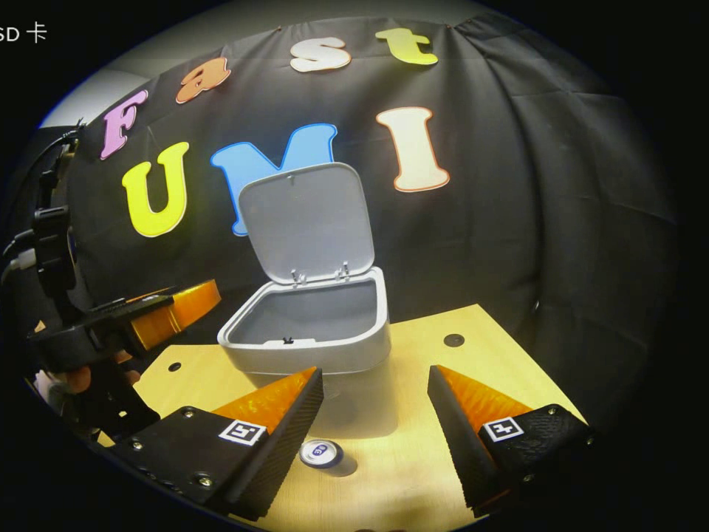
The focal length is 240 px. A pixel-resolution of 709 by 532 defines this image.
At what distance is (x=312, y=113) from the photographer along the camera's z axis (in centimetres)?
50.4

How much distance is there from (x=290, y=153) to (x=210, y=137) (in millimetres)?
272

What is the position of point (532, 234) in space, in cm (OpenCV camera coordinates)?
(59.0, -12.5, 61.9)

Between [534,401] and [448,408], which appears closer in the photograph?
[448,408]

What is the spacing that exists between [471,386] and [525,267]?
0.775 meters

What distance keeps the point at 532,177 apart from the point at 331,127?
63.9 centimetres

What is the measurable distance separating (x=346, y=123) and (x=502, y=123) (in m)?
0.490

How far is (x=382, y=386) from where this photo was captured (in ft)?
0.789

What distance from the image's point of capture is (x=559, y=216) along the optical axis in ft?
1.602

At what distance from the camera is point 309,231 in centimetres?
35.9

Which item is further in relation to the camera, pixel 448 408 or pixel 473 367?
pixel 473 367

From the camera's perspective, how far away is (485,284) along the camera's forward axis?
69.4 centimetres

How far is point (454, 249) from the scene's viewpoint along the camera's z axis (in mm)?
657

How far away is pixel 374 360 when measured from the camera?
0.217 meters

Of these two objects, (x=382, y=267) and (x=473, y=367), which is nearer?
(x=473, y=367)

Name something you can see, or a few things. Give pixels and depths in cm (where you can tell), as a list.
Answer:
- garbage bin (312, 332): 42.6 cm
- pop can (320, 453)

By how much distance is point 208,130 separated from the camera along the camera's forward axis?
1.547ft

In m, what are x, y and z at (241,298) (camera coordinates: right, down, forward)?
(-0.344, 0.107, 0.651)
